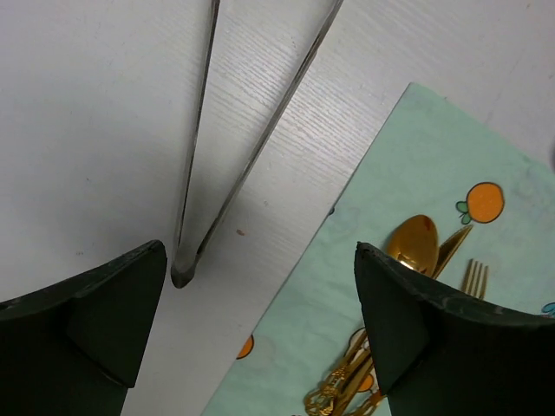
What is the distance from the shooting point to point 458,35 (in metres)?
0.25

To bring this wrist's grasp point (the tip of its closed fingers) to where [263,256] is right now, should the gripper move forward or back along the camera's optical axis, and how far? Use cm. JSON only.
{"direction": "forward", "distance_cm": 11.8}

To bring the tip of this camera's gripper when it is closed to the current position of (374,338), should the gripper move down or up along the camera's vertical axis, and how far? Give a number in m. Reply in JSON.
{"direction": "down", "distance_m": 0.029}

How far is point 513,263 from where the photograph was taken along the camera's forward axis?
0.961ft

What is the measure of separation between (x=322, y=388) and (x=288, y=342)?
0.181ft

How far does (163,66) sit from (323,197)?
0.15 meters

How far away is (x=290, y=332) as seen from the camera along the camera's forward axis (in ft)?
0.93

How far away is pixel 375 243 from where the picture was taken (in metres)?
0.28

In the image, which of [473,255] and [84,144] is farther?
[473,255]

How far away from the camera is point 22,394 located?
69mm

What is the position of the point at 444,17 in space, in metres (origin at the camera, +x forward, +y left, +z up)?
(0.245, -0.126, 0.141)

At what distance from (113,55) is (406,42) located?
0.21 meters

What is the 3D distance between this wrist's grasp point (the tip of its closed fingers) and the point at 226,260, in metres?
0.12

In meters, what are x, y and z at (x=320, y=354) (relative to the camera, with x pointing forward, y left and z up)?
(0.291, -0.042, -0.123)

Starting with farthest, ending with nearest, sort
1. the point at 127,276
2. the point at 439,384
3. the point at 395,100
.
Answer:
the point at 395,100 → the point at 127,276 → the point at 439,384

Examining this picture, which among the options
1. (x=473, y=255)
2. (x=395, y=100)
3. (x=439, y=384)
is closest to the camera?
(x=439, y=384)

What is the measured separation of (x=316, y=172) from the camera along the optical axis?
25.8cm

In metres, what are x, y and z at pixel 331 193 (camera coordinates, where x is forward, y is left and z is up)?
(0.263, -0.047, 0.014)

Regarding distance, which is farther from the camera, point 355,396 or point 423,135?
point 355,396

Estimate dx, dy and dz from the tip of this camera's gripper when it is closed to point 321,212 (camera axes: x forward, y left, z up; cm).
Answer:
(11.6, -4.4, 1.6)

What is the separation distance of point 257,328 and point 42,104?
8.97 inches

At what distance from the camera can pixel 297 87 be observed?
0.798ft

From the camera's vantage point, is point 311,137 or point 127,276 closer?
point 127,276

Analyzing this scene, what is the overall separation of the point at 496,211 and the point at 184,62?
0.27 meters

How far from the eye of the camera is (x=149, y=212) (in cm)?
25.2

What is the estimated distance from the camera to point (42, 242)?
0.814ft

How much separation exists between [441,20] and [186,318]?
0.30m
